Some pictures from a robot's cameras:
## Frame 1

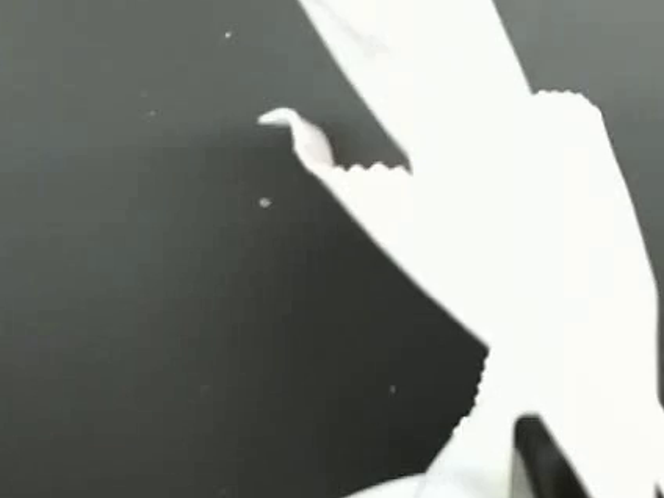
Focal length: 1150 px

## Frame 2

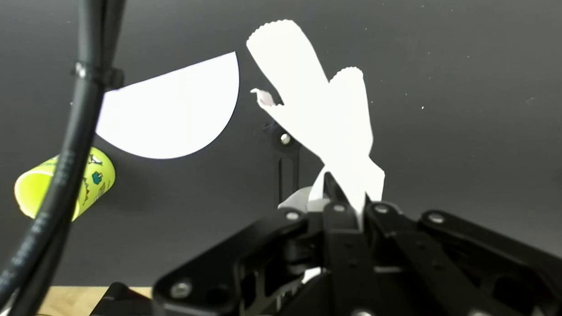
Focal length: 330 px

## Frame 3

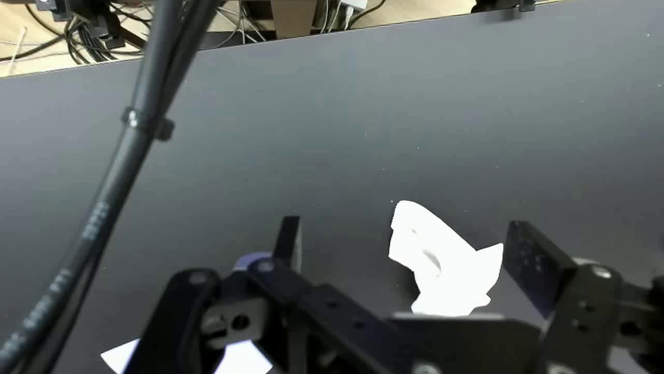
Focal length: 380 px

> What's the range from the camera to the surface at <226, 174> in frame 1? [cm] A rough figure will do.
30
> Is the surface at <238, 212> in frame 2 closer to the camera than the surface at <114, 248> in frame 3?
Nope.
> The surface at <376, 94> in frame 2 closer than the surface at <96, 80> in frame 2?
Nope.
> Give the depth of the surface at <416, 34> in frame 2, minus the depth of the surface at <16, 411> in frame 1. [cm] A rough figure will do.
11
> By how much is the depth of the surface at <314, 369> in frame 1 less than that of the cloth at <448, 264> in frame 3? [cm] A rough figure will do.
16
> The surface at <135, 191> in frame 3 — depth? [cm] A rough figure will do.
45
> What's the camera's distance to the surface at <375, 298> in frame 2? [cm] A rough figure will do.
7
